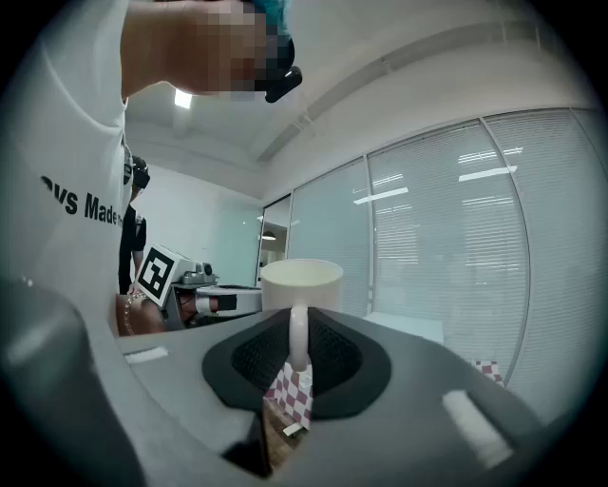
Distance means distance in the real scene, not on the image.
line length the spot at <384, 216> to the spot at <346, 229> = 0.39 m.
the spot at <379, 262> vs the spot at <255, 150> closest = The spot at <379, 262>.
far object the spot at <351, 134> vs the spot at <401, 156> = The spot at <351, 134>.
